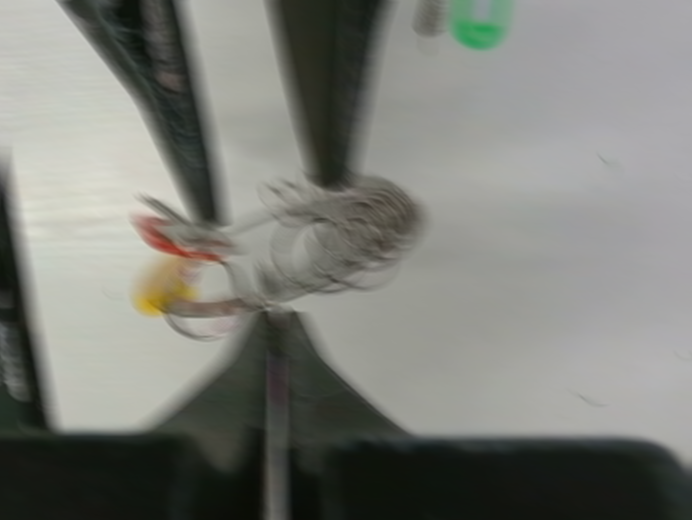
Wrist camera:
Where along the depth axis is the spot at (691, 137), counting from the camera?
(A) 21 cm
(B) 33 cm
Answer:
B
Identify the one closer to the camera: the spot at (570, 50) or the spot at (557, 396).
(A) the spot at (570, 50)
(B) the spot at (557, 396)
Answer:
A
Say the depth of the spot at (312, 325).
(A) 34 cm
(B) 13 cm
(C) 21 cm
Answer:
A
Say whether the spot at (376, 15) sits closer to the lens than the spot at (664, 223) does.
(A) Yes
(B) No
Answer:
A
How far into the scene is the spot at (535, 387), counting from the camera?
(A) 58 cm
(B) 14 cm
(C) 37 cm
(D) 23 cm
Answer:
C
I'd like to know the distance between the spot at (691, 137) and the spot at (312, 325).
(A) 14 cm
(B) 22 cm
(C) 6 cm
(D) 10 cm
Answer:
B
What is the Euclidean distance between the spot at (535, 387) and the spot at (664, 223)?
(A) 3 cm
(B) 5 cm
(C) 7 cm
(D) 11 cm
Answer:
D
